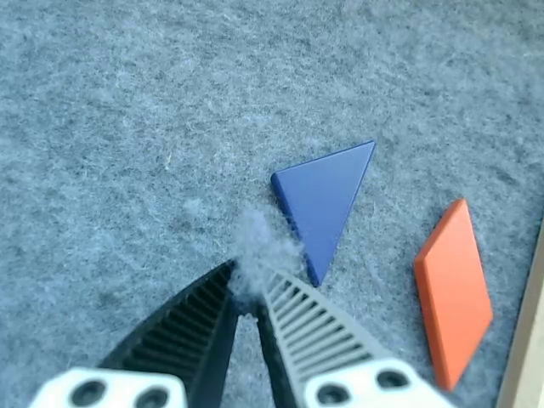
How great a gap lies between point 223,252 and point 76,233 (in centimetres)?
5.3

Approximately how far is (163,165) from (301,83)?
0.07 meters

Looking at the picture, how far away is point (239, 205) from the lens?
148 millimetres

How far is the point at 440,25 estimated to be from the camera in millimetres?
184

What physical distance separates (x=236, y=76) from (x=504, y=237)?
0.13 meters

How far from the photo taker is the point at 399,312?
0.15 metres

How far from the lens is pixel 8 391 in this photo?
0.408 feet

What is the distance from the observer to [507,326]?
15.3 cm

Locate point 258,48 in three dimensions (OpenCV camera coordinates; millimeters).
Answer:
(-6, -68, 167)

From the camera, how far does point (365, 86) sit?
0.556 ft

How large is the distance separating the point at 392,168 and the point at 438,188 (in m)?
0.02

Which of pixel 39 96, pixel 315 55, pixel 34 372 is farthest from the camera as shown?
pixel 315 55

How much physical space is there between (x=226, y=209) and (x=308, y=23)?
3.70 inches

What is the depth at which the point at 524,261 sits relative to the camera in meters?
0.16

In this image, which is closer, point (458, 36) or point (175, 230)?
point (175, 230)

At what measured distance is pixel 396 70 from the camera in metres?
0.17

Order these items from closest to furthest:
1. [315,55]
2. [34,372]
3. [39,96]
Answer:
[34,372] → [39,96] → [315,55]

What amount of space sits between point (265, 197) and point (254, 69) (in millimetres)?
57

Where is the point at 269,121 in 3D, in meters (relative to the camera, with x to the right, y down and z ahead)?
(-0.001, -0.035, 0.159)

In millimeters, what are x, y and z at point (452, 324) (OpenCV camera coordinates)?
(66, 44, 141)

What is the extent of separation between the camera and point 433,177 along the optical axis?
16.3cm

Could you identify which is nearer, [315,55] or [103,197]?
[103,197]
